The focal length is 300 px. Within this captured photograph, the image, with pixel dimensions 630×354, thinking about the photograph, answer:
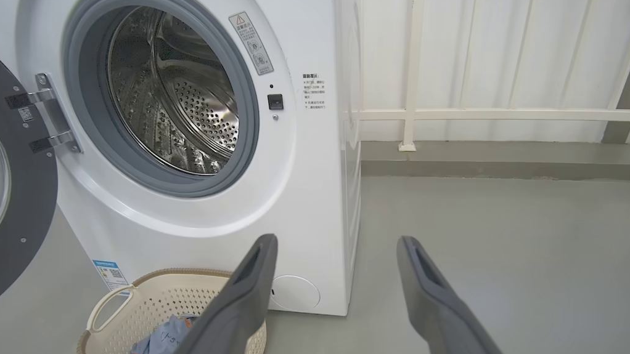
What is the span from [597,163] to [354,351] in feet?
3.747

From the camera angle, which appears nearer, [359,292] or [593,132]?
[359,292]

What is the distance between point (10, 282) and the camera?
0.450m

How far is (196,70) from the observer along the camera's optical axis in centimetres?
72.1

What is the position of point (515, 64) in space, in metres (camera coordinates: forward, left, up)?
(1.080, -0.724, 0.407)

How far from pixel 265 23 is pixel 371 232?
0.651m

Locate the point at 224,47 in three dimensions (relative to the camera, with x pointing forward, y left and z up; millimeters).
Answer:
(419, 120, 173)

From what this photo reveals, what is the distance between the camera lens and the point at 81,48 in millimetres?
461

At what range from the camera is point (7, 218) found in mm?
443

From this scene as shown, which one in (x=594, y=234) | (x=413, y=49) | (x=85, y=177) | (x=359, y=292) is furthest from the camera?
(x=413, y=49)

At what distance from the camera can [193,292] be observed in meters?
0.619

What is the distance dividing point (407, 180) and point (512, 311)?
0.649 m

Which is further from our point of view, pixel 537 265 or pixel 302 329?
pixel 537 265

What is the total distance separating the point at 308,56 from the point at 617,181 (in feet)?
4.299

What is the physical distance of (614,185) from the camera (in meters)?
1.018

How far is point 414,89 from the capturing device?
111.8 centimetres

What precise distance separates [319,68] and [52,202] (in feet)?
1.612

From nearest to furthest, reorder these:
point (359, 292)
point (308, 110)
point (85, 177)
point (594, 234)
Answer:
1. point (308, 110)
2. point (85, 177)
3. point (359, 292)
4. point (594, 234)

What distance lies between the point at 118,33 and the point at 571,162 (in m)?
1.391

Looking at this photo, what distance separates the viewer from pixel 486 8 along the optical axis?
1028 mm

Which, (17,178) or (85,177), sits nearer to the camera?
(17,178)

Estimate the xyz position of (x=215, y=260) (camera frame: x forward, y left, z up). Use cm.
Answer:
(59.0, 19.3, -16.2)

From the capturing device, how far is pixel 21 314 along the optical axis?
0.706 meters
